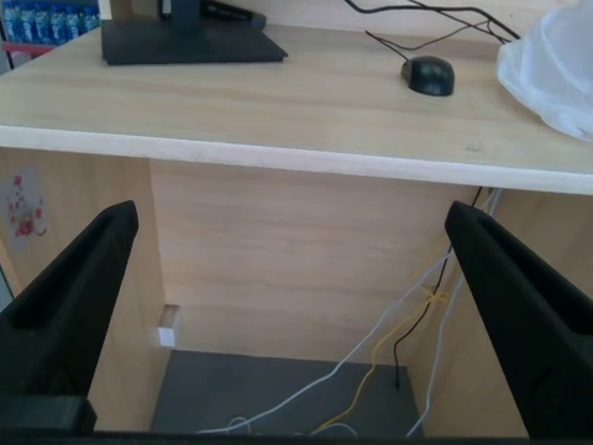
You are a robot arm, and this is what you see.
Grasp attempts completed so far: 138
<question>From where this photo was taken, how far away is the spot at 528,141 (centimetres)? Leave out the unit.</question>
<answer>39.7</answer>
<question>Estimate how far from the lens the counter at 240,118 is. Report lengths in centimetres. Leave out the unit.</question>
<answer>37.1</answer>
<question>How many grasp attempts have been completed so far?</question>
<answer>So far, 138 grasp attempts have been completed.</answer>
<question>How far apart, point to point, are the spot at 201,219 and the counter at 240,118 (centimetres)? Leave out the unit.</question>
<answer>61.2</answer>
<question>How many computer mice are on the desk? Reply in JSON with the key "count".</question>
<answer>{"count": 1}</answer>
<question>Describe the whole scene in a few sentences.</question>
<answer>A light wooden desk or counter fills most of the view, with a black stand, a computer mouse and a white plastic bag on top. Under it, white, yellow and black cables run down to a dark grey floor. Two black gripper fingers reach in from the left and right edges.</answer>
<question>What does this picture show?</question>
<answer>It shows a pale wooden desk seen from between two black gripper fingers, with a few items on top and loose cables underneath.</answer>
